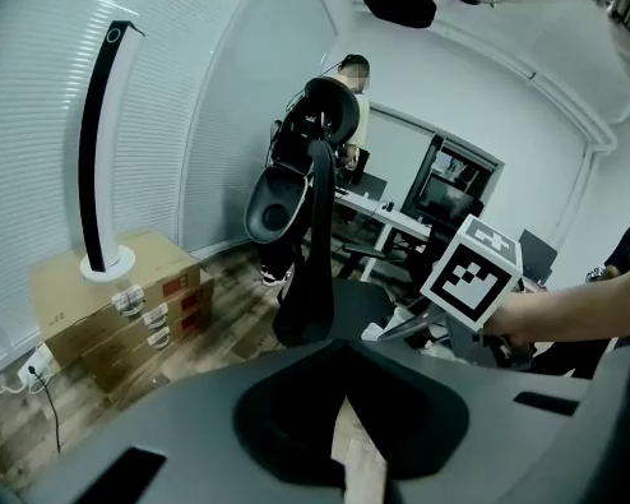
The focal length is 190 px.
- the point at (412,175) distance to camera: 1915 millimeters
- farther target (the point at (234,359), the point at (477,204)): the point at (477,204)
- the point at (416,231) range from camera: 1387 millimeters
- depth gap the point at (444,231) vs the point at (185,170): 159 millimeters
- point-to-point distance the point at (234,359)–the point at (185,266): 510 millimeters
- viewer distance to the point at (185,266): 809 millimeters
